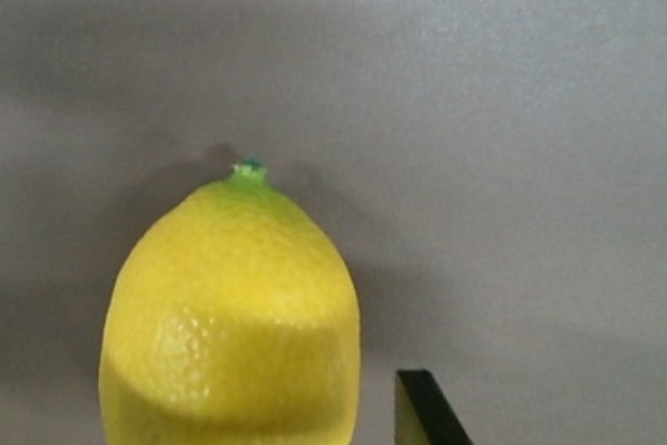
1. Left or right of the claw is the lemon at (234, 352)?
Right.
